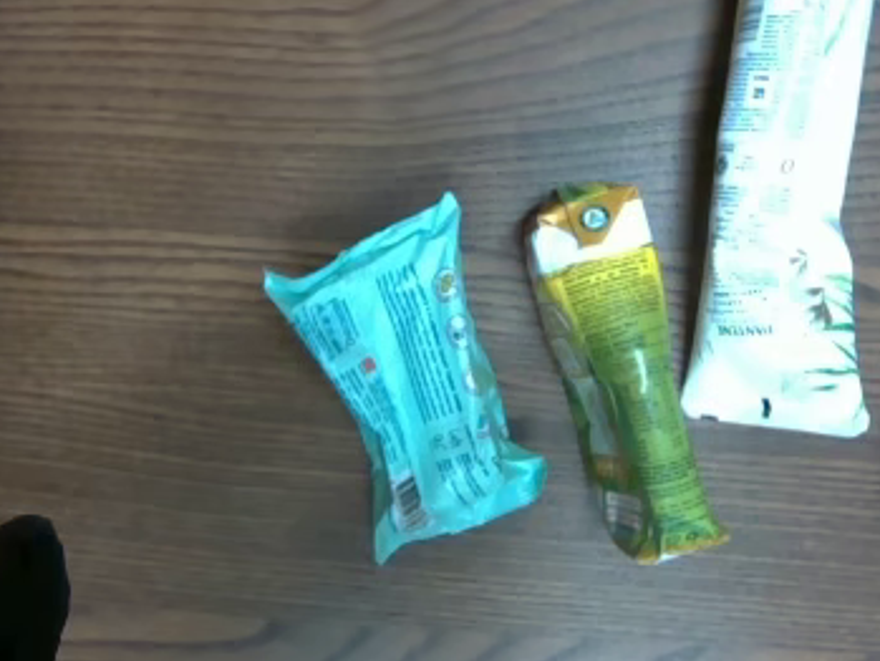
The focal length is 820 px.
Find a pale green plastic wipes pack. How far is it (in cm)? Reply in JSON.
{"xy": [379, 311], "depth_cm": 31.7}
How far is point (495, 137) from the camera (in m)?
0.35
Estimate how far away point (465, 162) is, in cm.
34.7
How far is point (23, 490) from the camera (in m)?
0.35
